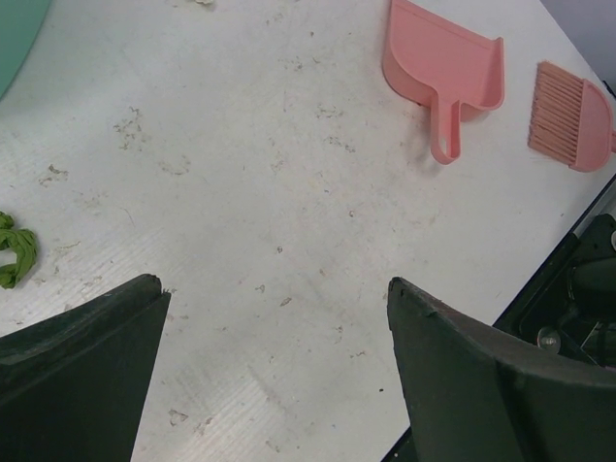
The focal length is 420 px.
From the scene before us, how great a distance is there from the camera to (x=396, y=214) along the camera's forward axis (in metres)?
0.410

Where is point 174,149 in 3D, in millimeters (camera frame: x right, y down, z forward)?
(-113, -68, 348)

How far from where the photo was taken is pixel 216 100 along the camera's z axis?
370mm

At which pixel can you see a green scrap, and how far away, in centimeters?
(25,249), 28.0 centimeters

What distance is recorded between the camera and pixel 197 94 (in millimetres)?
365

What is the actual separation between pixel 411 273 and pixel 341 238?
7.7 centimetres

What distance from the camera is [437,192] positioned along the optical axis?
1.417 feet

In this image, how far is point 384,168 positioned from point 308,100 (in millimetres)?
99

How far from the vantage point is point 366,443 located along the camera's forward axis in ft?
1.164

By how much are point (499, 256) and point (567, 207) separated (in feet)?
0.399

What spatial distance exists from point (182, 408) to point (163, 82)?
0.881ft

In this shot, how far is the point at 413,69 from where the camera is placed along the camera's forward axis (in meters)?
0.450

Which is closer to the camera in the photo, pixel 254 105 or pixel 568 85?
pixel 254 105

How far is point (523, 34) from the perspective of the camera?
1.715 feet

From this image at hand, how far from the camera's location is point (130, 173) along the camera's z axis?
33.3 centimetres

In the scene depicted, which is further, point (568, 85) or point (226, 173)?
point (568, 85)

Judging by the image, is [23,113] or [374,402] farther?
[374,402]

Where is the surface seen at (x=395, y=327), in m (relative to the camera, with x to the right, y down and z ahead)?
(0.028, 0.031, 0.136)
